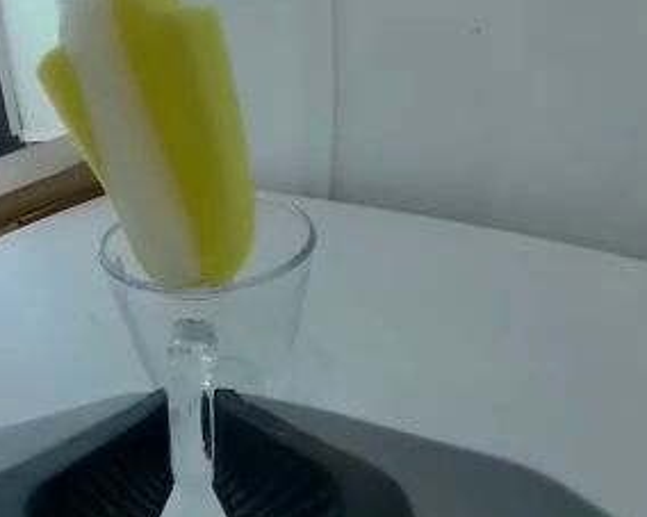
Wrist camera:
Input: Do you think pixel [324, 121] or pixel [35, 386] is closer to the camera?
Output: pixel [35, 386]
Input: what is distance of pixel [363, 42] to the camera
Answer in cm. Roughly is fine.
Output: 37
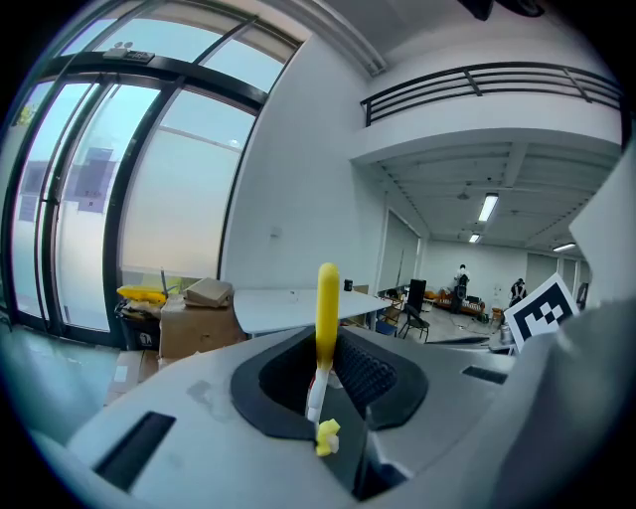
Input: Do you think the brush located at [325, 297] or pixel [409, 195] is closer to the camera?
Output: brush located at [325, 297]
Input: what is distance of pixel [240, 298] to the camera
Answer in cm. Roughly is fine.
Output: 84
